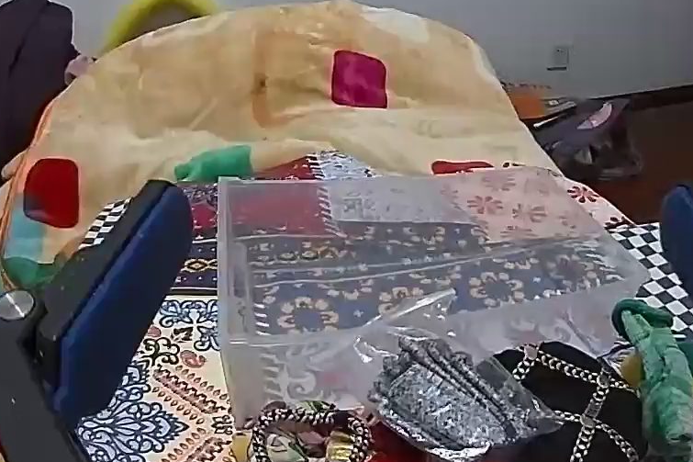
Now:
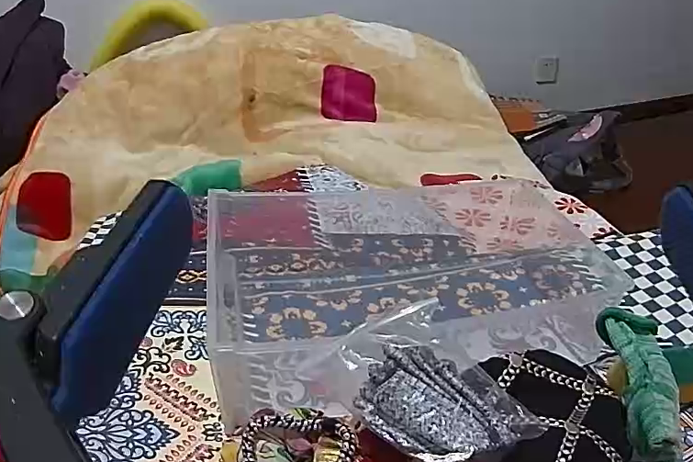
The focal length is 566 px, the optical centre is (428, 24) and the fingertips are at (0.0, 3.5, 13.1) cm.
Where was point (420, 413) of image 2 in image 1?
[436, 407]
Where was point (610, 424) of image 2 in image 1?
[626, 418]
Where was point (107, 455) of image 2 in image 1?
[115, 448]
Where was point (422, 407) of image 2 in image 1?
[438, 401]
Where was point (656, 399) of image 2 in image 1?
[673, 393]
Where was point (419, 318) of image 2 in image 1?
[435, 310]
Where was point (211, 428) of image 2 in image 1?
[221, 420]
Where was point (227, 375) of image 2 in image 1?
[238, 367]
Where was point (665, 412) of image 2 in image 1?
[682, 407]
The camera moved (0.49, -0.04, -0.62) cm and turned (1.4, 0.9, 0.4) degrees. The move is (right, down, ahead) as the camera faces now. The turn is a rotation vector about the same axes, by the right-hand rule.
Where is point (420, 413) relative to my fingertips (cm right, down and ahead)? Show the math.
In image 1: (436, 407)
Lens distortion: too large to triangulate
Depth by eye ≈ 21.0 cm
Right of the camera ≈ -0.4 cm
Down from the camera ≈ 17.4 cm
Offset = (right, down, depth) - fingertips = (-0.4, 17.4, 21.0) - (0.0, 3.5, 13.1) = (-0.4, 13.9, 7.9) cm
Between the fingers? no
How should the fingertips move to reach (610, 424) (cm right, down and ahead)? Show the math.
In image 1: (626, 418)
Lens distortion: too large to triangulate
Depth by eye ≈ 23.4 cm
Right of the camera ≈ 9.7 cm
Down from the camera ≈ 21.3 cm
Offset = (right, down, depth) - fingertips = (9.7, 21.3, 23.4) - (0.0, 3.5, 13.1) = (9.7, 17.8, 10.3) cm
Between the fingers? no
